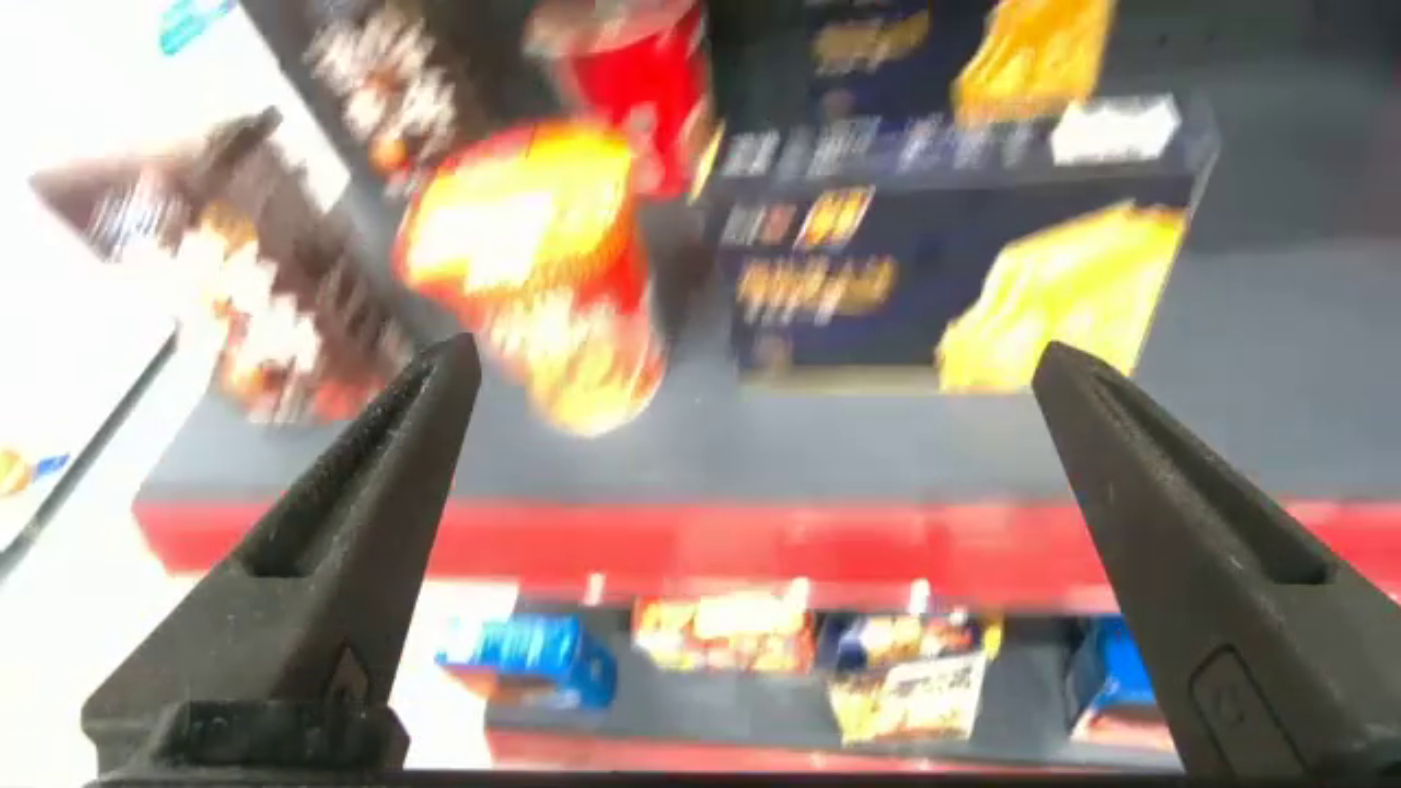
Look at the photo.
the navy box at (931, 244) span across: 153 mm
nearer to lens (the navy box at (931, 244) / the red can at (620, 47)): the navy box
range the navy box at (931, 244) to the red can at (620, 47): 194 mm
